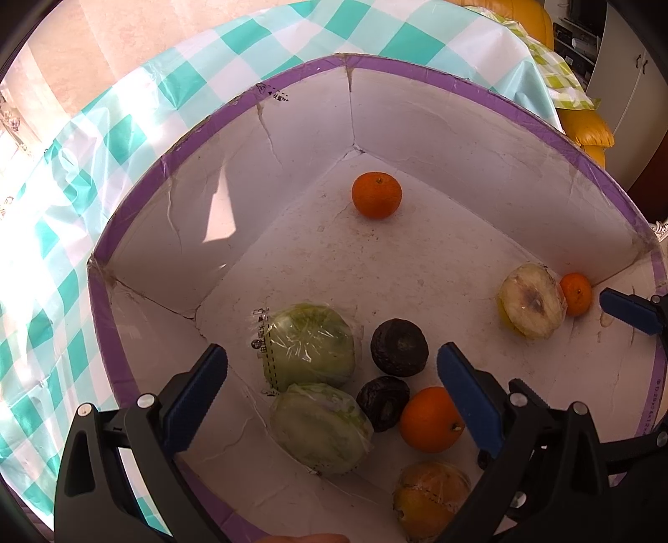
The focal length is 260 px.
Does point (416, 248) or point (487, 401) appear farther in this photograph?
point (416, 248)

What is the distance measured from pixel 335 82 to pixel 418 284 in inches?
7.15

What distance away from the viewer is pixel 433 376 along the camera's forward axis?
0.16 meters

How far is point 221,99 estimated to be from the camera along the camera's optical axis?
25.0cm

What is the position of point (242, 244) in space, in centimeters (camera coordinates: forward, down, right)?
(21.3, -2.6, -7.8)

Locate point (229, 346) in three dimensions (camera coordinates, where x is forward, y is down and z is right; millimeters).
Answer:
(187, 57, -82)

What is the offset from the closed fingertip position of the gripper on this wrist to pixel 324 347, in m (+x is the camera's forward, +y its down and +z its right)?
(0.013, 0.007, -0.005)

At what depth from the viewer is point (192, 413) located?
71 millimetres

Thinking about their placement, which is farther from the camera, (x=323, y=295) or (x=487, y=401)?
(x=323, y=295)

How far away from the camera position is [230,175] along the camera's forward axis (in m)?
0.17

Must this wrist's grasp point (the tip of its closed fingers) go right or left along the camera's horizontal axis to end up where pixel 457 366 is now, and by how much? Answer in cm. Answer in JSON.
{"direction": "right", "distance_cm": 5.0}

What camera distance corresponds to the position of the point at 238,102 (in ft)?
0.45

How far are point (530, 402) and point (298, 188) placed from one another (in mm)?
233

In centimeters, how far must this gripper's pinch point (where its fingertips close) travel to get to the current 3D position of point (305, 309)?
2.6

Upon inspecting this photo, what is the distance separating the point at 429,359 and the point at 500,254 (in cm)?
11.6

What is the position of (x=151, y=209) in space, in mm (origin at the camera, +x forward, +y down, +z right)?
(126, -40, -112)

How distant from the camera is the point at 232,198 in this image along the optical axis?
0.18 m

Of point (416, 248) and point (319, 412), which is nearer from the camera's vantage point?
point (319, 412)

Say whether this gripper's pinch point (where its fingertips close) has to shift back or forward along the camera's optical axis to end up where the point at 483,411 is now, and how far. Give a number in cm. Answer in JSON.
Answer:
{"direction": "back", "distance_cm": 6.3}

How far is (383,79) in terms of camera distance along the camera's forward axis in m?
0.16

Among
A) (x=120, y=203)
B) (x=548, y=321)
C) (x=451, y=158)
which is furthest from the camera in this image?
(x=451, y=158)

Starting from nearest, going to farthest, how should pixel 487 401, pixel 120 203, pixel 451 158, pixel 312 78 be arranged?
pixel 487 401
pixel 120 203
pixel 312 78
pixel 451 158

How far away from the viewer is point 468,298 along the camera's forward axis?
0.18 metres

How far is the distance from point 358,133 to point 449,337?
20.6cm

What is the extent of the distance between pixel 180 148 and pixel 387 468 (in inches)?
9.93

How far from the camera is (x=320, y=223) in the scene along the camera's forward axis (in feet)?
0.73

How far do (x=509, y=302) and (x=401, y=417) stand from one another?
0.355 ft
